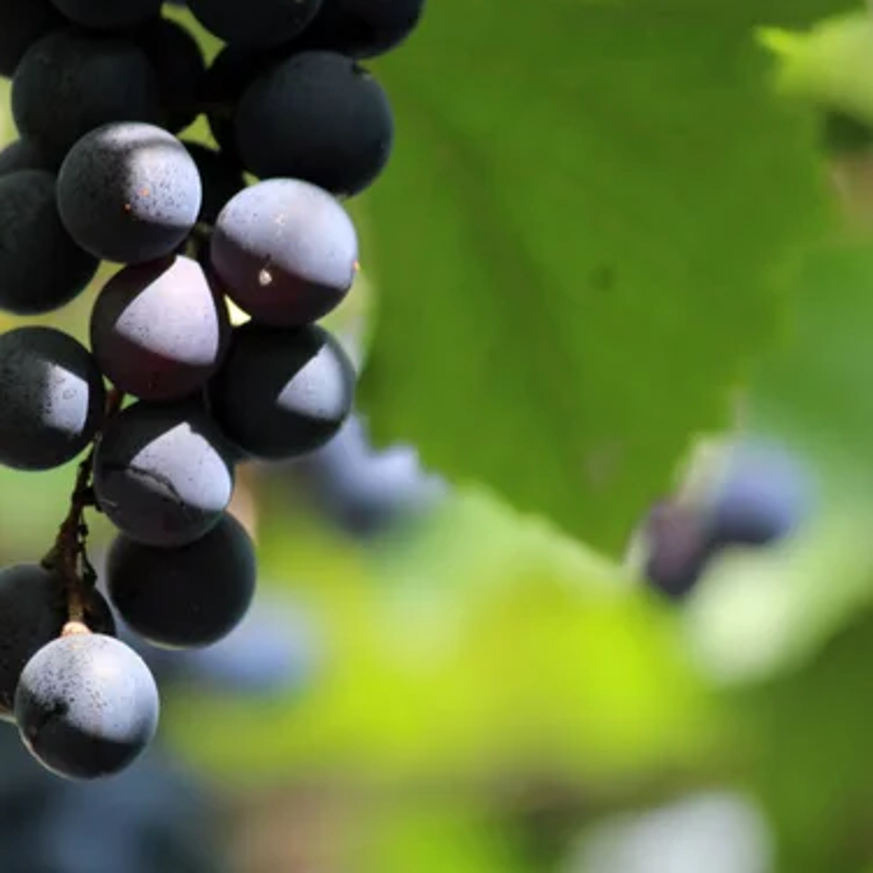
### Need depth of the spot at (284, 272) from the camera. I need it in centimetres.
24.2 cm.

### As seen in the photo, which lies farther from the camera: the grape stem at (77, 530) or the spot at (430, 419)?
The spot at (430, 419).

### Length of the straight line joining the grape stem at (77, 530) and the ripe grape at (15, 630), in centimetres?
1.2 cm.

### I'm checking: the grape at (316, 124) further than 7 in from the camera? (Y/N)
Y.

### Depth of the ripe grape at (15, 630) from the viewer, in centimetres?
24.8 cm.

